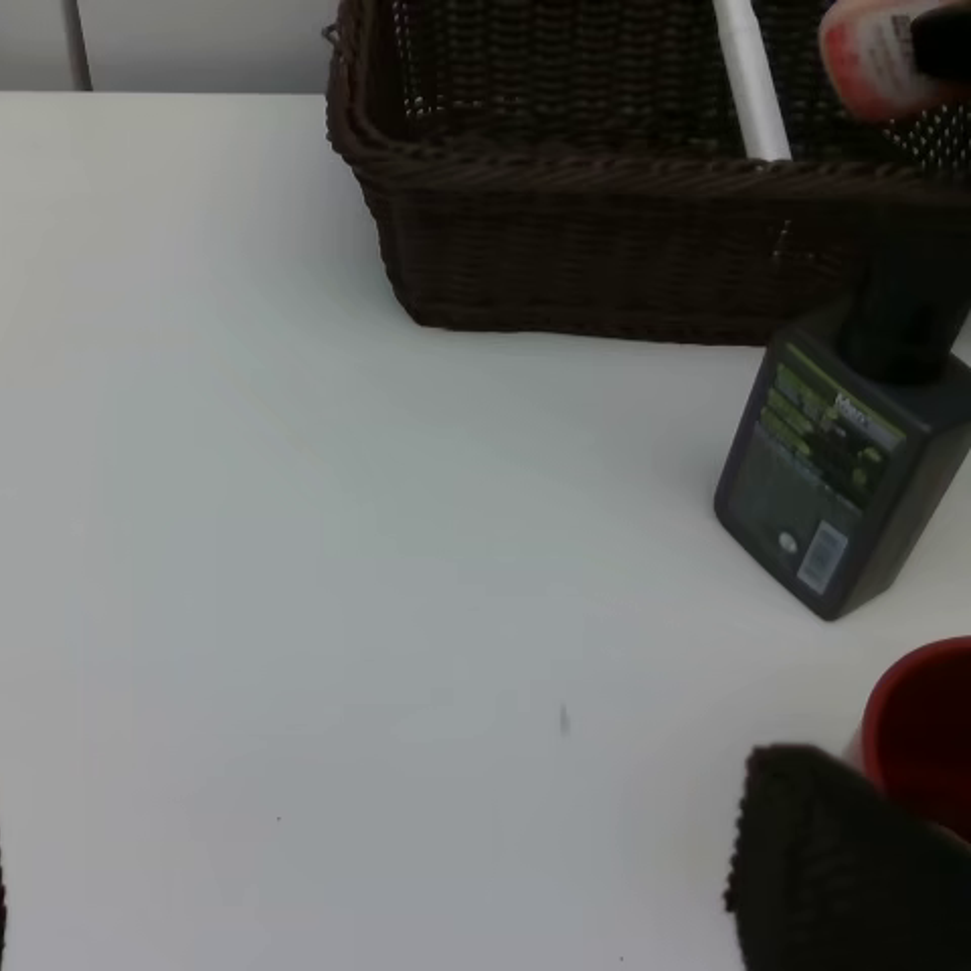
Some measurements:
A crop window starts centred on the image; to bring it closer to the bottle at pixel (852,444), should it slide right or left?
right

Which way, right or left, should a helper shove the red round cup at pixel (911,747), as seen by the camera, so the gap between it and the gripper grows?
right

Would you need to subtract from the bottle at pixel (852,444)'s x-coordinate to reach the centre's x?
yes

